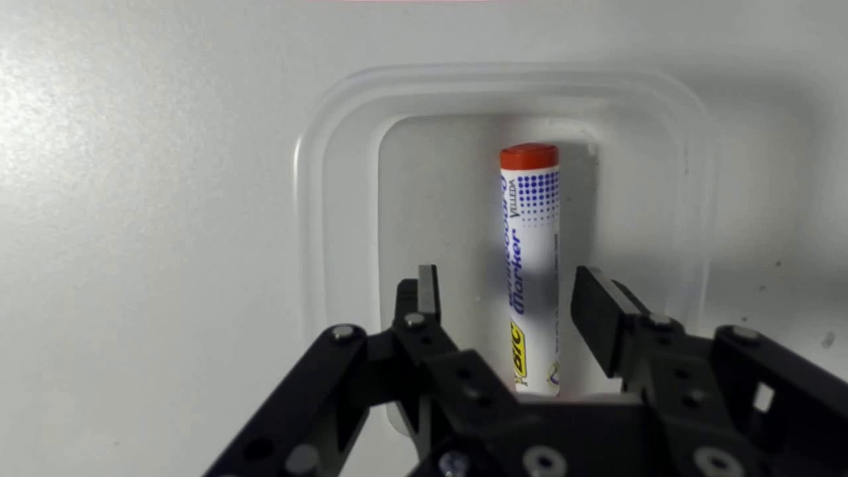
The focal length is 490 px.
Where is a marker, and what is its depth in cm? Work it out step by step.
Location: (534, 219)
Edge pixels: (506, 270), (558, 268)
Span in pixels = √((558 - 506)² + (270 - 268)²) = 52 px
Real span ≈ 1.9 cm
Distance = focal length · real span / span in pixels = 490 · 1.9 / 52 = 17.9 cm
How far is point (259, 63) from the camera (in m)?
0.176
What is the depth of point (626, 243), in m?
0.189
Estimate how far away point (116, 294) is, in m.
0.207
